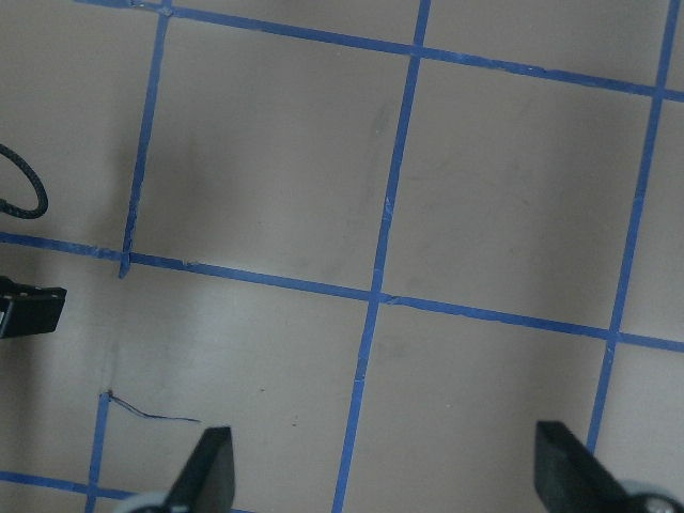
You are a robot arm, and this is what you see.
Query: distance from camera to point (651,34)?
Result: 47.5 cm
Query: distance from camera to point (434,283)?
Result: 48.9 cm
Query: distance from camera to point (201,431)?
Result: 49.7 cm
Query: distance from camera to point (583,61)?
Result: 47.7 cm
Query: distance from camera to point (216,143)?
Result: 48.2 cm
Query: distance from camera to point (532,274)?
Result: 48.8 cm
